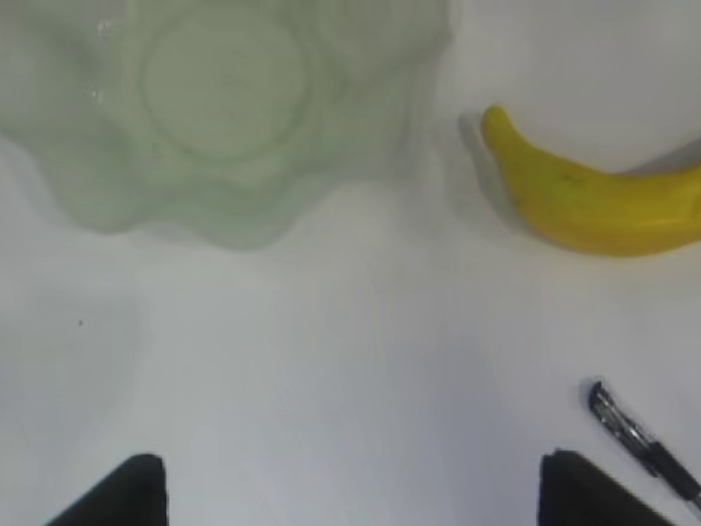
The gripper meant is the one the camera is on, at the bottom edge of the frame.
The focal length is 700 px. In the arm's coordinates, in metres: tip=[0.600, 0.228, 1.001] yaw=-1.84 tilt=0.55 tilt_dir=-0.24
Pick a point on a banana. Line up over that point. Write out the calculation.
Banana: at (587, 209)
Going straight down, the gripper lands at: (355, 476)
Offset right in the picture ≈ 0.108 m
Offset up in the picture ≈ 0.125 m
Picture right, in the arm's axes = (cos(yaw), sin(yaw)) = (cos(-1.84), sin(-1.84)) = (-0.266, -0.964)
Picture up, in the arm's axes = (-sin(yaw), cos(yaw)) = (0.964, -0.266)
Move = offset right * picture right + offset up * picture up = 0.108 * (-0.266, -0.964) + 0.125 * (0.964, -0.266) = (0.092, -0.137) m
Target = tip + move = (0.600, 0.228) + (0.092, -0.137) = (0.692, 0.091) m
Distance to move = sqrt(0.092^2 + (-0.137)^2) = 0.165 m
Lined up before moving (within 0.02 m)? 0.165 >= 0.02, so no
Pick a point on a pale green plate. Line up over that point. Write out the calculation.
Pale green plate: at (208, 114)
Going straight down, the gripper lands at: (355, 476)
Offset right in the picture ≈ -0.081 m
Offset up in the picture ≈ 0.188 m
Picture right, in the arm's axes = (cos(yaw), sin(yaw)) = (cos(-1.84), sin(-1.84)) = (-0.266, -0.964)
Picture up, in the arm's axes = (-sin(yaw), cos(yaw)) = (0.964, -0.266)
Move = offset right * picture right + offset up * picture up = -0.081 * (-0.266, -0.964) + 0.188 * (0.964, -0.266) = (0.203, 0.028) m
Target = tip + move = (0.600, 0.228) + (0.203, 0.028) = (0.803, 0.256) m
Distance to move = sqrt(0.203^2 + 0.028^2) = 0.205 m
Lined up before moving (within 0.02 m)? 0.205 >= 0.02, so no
